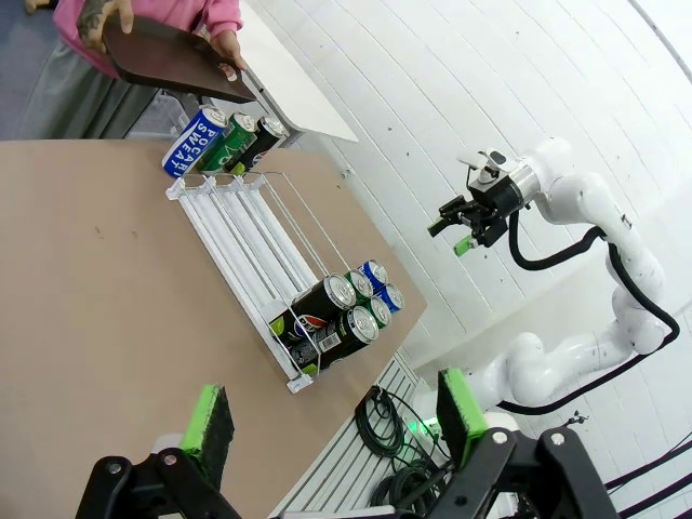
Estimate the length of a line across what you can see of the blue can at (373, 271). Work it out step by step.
Actual size ≈ 4.8 cm
Edge pixels: (366, 262), (383, 284)
Size in the image = √((383 - 366)² + (284 - 262)²) = 28 px
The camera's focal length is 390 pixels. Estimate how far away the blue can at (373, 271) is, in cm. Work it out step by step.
Depth = focal length × actual size / size in the image = 390 × 4.8 / 28 = 66.9 cm
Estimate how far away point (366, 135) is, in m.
2.163
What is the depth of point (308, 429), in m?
0.547
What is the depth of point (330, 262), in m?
0.867
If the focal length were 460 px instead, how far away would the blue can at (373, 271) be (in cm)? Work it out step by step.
Depth = focal length × actual size / size in the image = 460 × 4.8 / 28 = 78.9 cm
